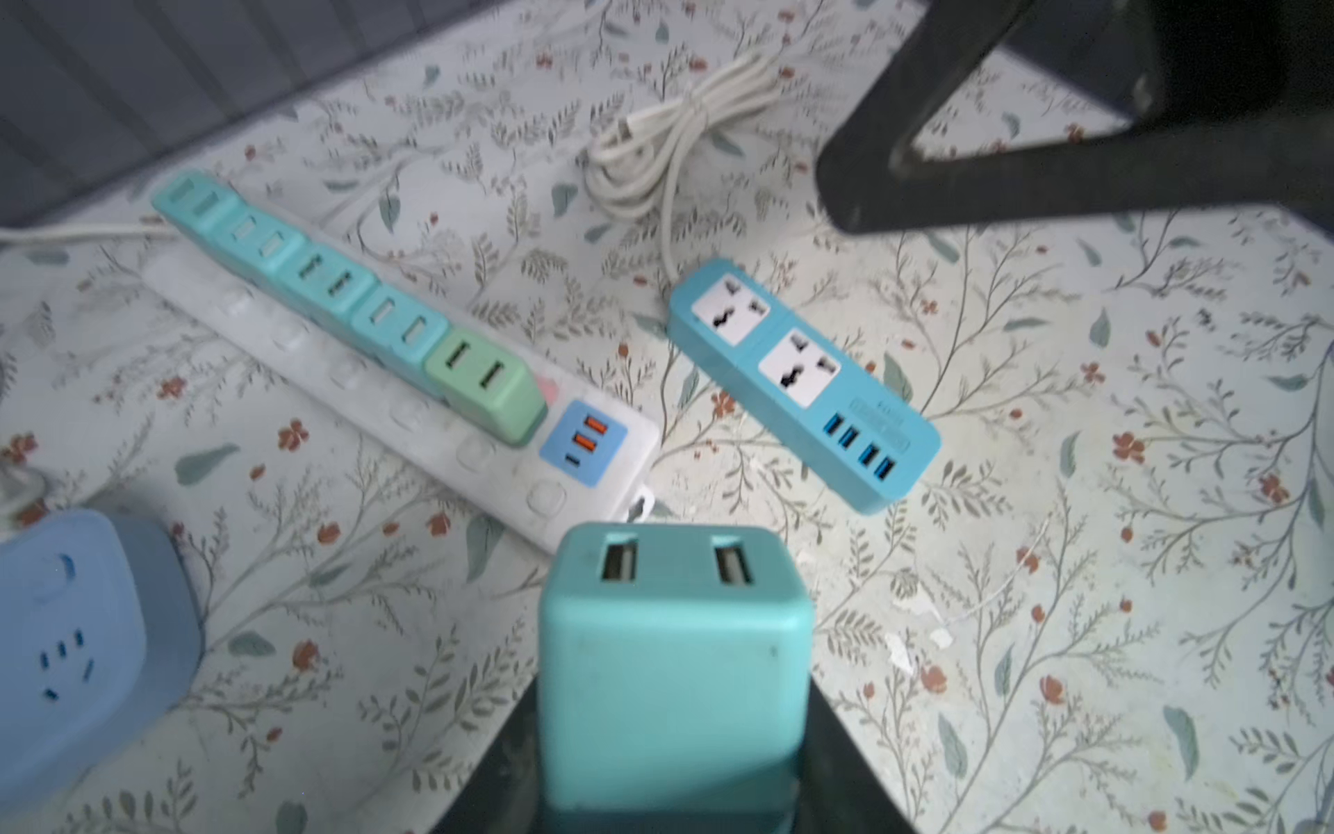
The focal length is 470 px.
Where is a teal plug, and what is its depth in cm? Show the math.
Pixel: (674, 612)
Opposite edges: (538, 672), (808, 681)
Size in the image = √((808 - 538)² + (681 - 672)²) = 270 px
Physical size ≈ 3.8 cm
Depth = focal length × physical size / size in the image = 470 × 3.8 / 270 = 6.6 cm
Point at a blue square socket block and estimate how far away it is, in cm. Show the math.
Pixel: (586, 438)
Opposite edges: (565, 472), (602, 413)
Size in the image = √((602 - 565)² + (472 - 413)²) = 70 px
Physical size ≈ 3.3 cm
Depth = focal length × physical size / size in the image = 470 × 3.3 / 70 = 22.2 cm
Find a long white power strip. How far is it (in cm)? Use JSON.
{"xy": [521, 491], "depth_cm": 22.4}
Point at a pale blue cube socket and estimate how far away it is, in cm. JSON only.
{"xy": [122, 658], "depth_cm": 19.4}
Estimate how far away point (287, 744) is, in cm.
20.9
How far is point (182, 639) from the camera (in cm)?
21.2
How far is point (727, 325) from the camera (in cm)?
26.2
